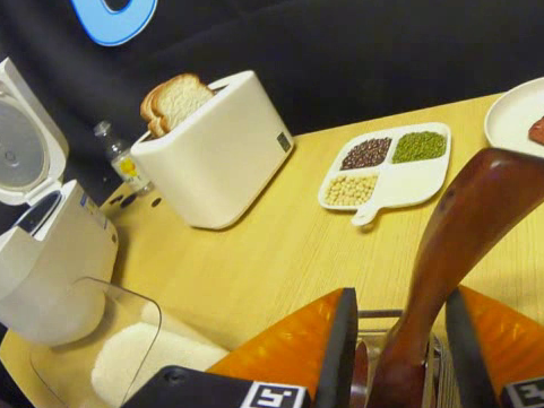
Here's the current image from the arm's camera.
[request] what is distance of pixel <512, 167> to the camera
[reply] 83 mm
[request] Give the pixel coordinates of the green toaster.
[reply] The camera can't see the green toaster from here.
[request] Which is nearer in depth, the wooden spoon or pixel <502, 347>?
[reply] pixel <502, 347>
[request] Can you see a toaster?
[reply] yes
